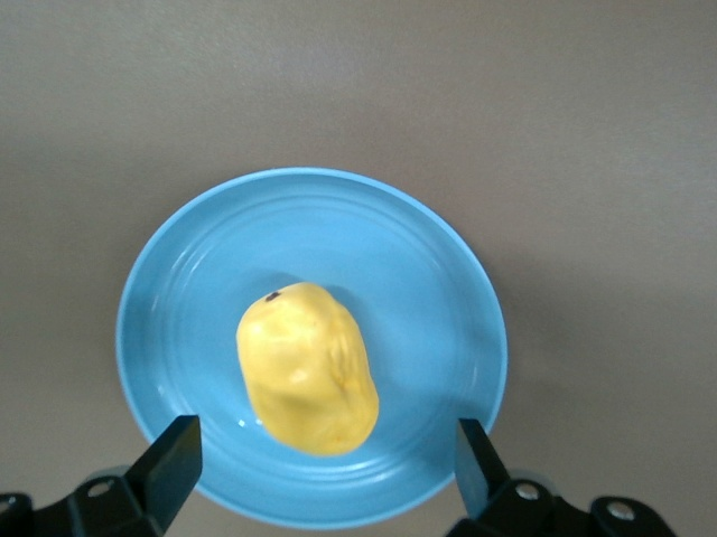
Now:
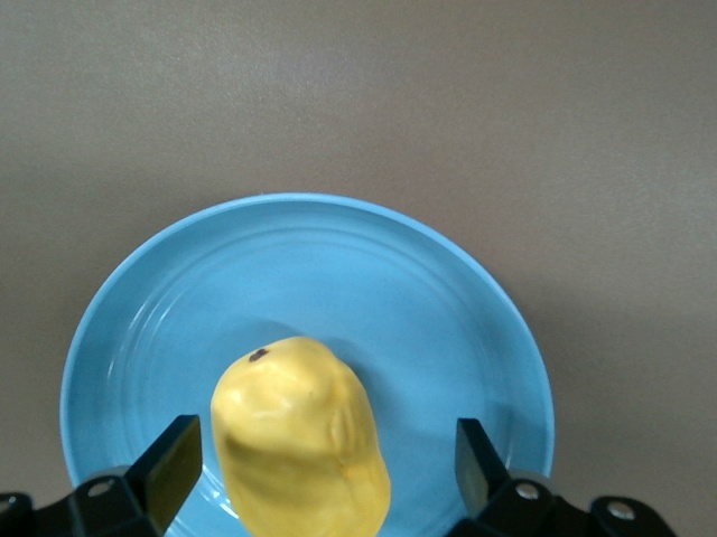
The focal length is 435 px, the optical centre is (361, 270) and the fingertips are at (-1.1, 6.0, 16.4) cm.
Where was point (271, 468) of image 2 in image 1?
[285, 382]
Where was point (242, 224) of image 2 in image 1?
[256, 193]
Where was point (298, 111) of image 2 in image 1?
[301, 98]
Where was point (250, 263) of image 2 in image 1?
[264, 225]
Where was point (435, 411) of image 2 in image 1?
[415, 347]
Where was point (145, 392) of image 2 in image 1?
[180, 331]
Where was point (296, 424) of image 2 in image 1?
[304, 347]
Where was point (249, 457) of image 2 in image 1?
[267, 373]
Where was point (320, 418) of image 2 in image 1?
[322, 343]
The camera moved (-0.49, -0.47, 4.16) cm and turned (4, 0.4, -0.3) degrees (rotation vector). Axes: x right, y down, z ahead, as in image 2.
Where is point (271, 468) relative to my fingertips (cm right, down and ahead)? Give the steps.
Same point in image 1: (285, 382)
Lens distortion: small
With the camera's turn undone = (285, 382) rotated by (-4, -0.4, 0.3) degrees = (280, 415)
Parallax in y = 415 - 468 = -53 px
Pixels from centre = 415 - 270 = 145 px
Depth = (focal length · move down - pixels from centre · move ahead) / parallax = (435 · (-0.47) - 145 · 4.16) / (-53) = (-204.45 - 603.2) / (-53) = -807.65 / (-53) = 15.2 cm
Right of the camera = (x - centre x) · depth / focal length = (271 - 361) · 15.2 / 435 = -3.1 cm
Down from the camera = (y - centre y) · depth / focal length = (468 - 270) · 15.2 / 435 = 6.9 cm
From the fingertips = (right, down, depth) - fingertips = (-3.1, 6.9, 15.2) - (-1.1, 6.0, 16.4) = (-2.0, 0.9, -1.2) cm
If I closed now, would that point be between the fingertips? maybe
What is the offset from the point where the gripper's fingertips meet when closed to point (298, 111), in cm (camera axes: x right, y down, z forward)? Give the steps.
Same point in image 1: (301, 98)
Lens distortion: small
With the camera's turn undone = (301, 98) rotated by (-4, -0.4, 0.3) degrees = (300, 132)
Parallax in y = 132 - 111 = 21 px
Pixels from centre = 132 - 270 = -138 px
Depth = (focal length · move down - pixels from centre · move ahead) / parallax = (435 · (-0.47) - (-138) · 4.16) / 21 = (-204.45 - (-574.08)) / 21 = 369.63 / 21 = 17.6 cm
Right of the camera = (x - centre x) · depth / focal length = (298 - 361) · 17.6 / 435 = -2.5 cm
Down from the camera = (y - centre y) · depth / focal length = (111 - 270) · 17.6 / 435 = -6.4 cm
From the fingertips = (right, down, depth) - fingertips = (-2.5, -6.4, 17.6) - (-1.1, 6.0, 16.4) = (-1.4, -12.4, 1.2) cm
If I closed now, would that point be between the fingertips? no
